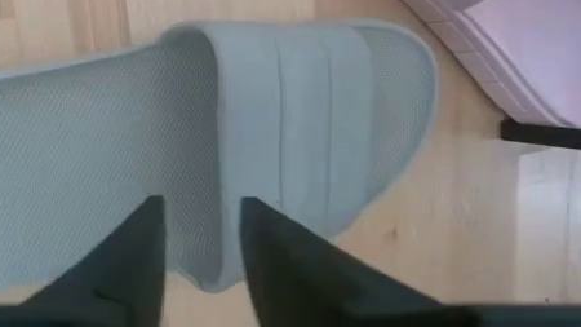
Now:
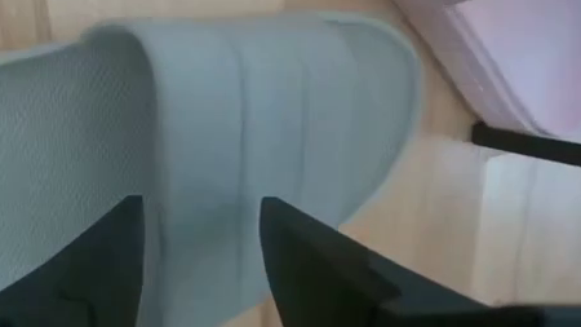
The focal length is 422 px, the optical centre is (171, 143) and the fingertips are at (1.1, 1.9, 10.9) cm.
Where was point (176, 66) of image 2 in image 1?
[234, 60]
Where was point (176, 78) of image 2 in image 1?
[234, 70]
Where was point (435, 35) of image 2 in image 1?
[453, 39]
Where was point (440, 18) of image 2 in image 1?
[455, 23]
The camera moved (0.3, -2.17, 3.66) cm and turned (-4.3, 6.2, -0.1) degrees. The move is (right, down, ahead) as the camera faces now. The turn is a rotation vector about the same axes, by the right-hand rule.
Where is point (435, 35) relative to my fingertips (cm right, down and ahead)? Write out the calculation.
In image 1: (453, 39)
Lens distortion: small
Corrected for the turn = (453, 39) rotated by (4.3, -6.2, 0.1) degrees = (396, 13)
Shift in x = 396 - 435 = -39 px
Pixels from centre = 396 - 171 = 225 px
Depth = (focal length × move right - pixels from centre × move ahead) / shift = (422 × 0.3 - 225 × 3.66) / (-39) = (126.6 - 823.5) / (-39) = -696.9 / (-39) = 17.9 cm
Right of the camera ≈ 11.4 cm
Down from the camera ≈ -4.6 cm
Offset = (right, down, depth) - fingertips = (11.4, -4.6, 17.9) - (1.1, 1.9, 10.9) = (10.3, -6.5, 7.0) cm
Between the fingers? no
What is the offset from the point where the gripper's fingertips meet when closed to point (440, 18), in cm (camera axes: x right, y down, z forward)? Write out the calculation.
In image 1: (455, 23)
Lens distortion: small
Corrected for the turn = (455, 23) rotated by (4.3, -6.2, 0.1) degrees = (399, -3)
Shift in x = 399 - 440 = -41 px
Pixels from centre = 399 - 171 = 228 px
Depth = (focal length × move right - pixels from centre × move ahead) / shift = (422 × 0.3 - 228 × 3.66) / (-41) = (126.6 - 834.48) / (-41) = -707.88 / (-41) = 17.3 cm
Right of the camera = (x - centre x) × depth / focal length = (440 - 171) × 17.3 / 422 = 11.0 cm
Down from the camera = (y - centre y) × depth / focal length = (18 - 143) × 17.3 / 422 = -5.1 cm
Offset = (right, down, depth) - fingertips = (11.0, -5.1, 17.3) - (1.1, 1.9, 10.9) = (9.9, -7.0, 6.4) cm
Between the fingers? no
